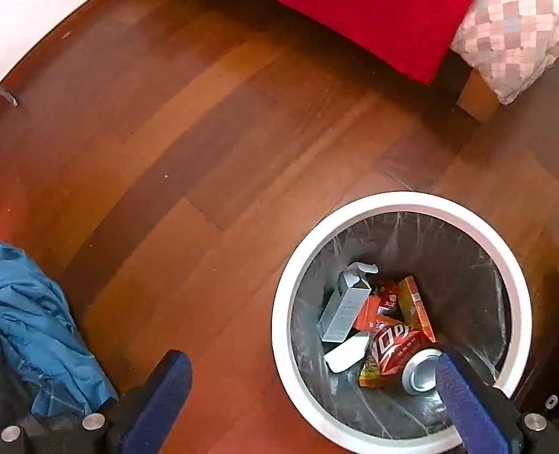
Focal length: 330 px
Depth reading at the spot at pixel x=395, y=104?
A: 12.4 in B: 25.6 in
B
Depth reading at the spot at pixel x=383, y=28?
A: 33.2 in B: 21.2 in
B
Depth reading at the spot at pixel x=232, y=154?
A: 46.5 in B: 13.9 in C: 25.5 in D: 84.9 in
C
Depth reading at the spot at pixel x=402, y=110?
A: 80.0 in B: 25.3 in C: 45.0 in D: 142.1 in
B
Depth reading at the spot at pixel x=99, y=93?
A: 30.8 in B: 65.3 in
A
